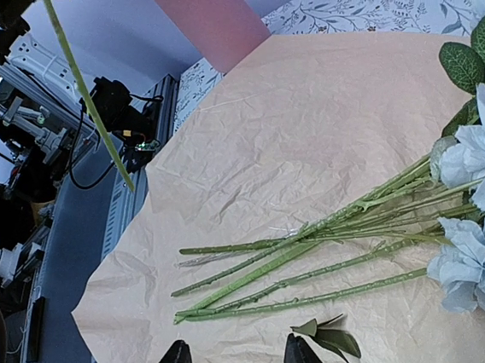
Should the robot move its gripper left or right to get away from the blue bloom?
left

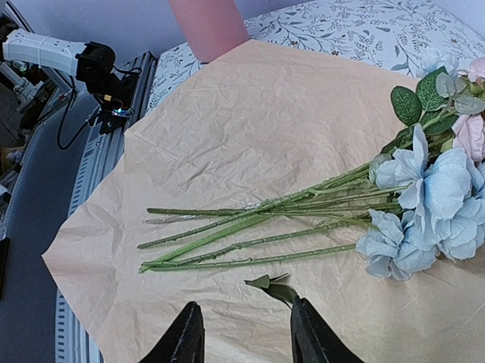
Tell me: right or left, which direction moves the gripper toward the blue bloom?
right

